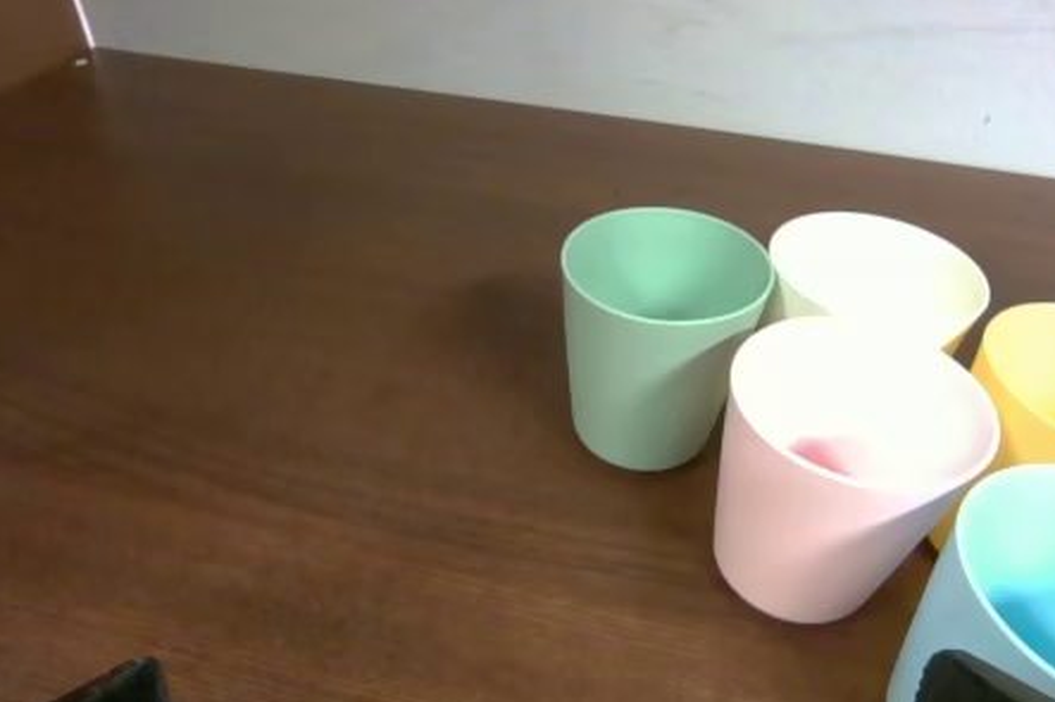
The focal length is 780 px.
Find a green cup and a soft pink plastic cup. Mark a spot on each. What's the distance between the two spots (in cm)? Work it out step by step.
Green cup: pixel (665, 270), depth ~ 31.2 cm
Soft pink plastic cup: pixel (863, 431), depth ~ 27.0 cm
Offset across the image ~ 9.1 cm
Depth offset = 31.2 - 27.0 = 4.2 cm
Distance = sqrt(offset across the image**2 + depth offset**2) = sqrt(9.1**2 + 4.2**2) = 10.0 cm
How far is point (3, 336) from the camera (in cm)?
36.3
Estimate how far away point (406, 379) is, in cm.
35.3
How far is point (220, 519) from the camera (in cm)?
29.0
